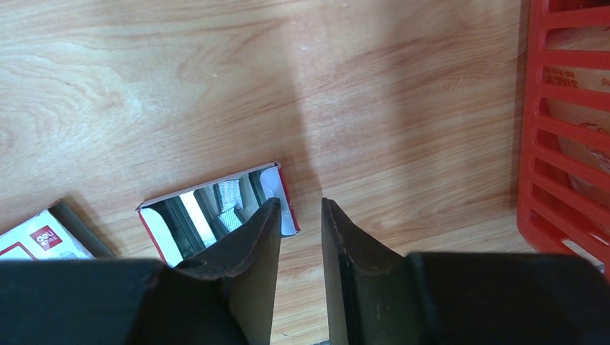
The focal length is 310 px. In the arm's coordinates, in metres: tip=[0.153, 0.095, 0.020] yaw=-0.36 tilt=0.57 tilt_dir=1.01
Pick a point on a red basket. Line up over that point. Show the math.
Red basket: pixel (560, 217)
Where the gripper would land: (287, 197)
Offset right in the image: about 0.120 m
Offset up in the image: about -0.001 m
Image right, in the arm's axes = (cos(yaw), sin(yaw)) = (cos(-0.36), sin(-0.36)) = (0.936, -0.352)
Image up, in the arm's axes = (-sin(yaw), cos(yaw)) = (0.352, 0.936)
Move = offset right * image right + offset up * image up = 0.120 * (0.936, -0.352) + (-0.001) * (0.352, 0.936) = (0.112, -0.043) m
New position = tip + move = (0.153, 0.095) + (0.112, -0.043) = (0.265, 0.052) m
Length of the move = sqrt(0.112^2 + (-0.043)^2) = 0.120 m
Lined up already (within 0.02 m)? 0.120 >= 0.02, so no
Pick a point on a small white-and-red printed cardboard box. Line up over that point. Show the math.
Small white-and-red printed cardboard box: pixel (189, 217)
Where the gripper would land: (287, 197)
Offset right in the image: about -0.049 m
Offset up in the image: about -0.006 m
Image right, in the arm's axes = (cos(yaw), sin(yaw)) = (cos(-0.36), sin(-0.36)) = (0.936, -0.352)
Image up, in the arm's axes = (-sin(yaw), cos(yaw)) = (0.352, 0.936)
Move = offset right * image right + offset up * image up = -0.049 * (0.936, -0.352) + (-0.006) * (0.352, 0.936) = (-0.048, 0.012) m
New position = tip + move = (0.153, 0.095) + (-0.048, 0.012) = (0.105, 0.107) m
Length of the move = sqrt((-0.048)^2 + 0.012^2) = 0.049 m
Lined up already (within 0.02 m)? 0.049 >= 0.02, so no
